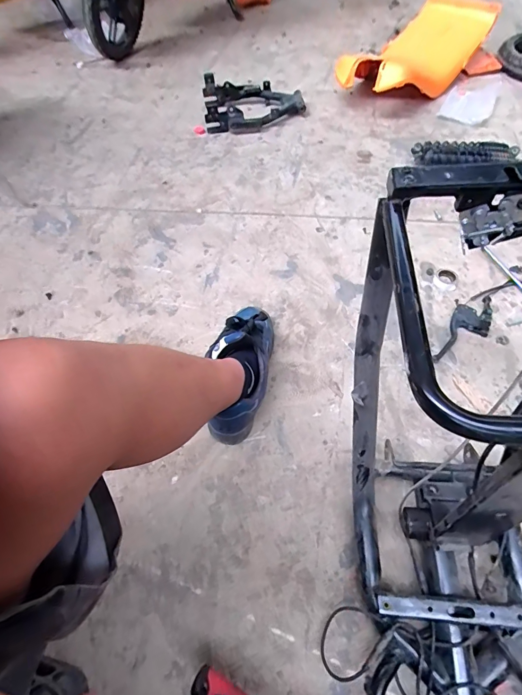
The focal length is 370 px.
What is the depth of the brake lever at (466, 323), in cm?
73.9
